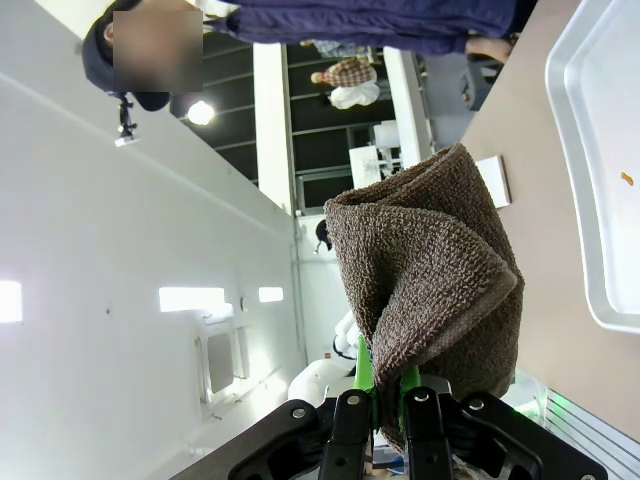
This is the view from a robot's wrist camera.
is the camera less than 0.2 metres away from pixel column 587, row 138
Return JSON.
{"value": false}

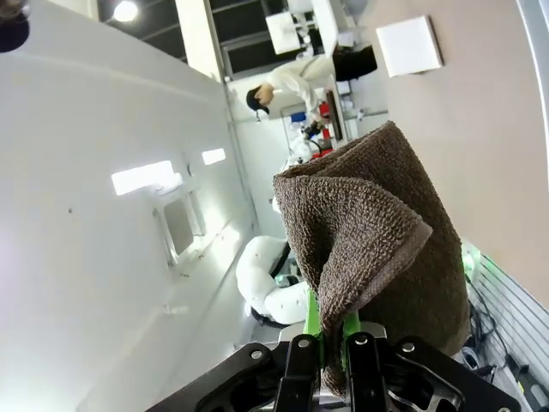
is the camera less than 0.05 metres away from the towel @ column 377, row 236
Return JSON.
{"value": false}

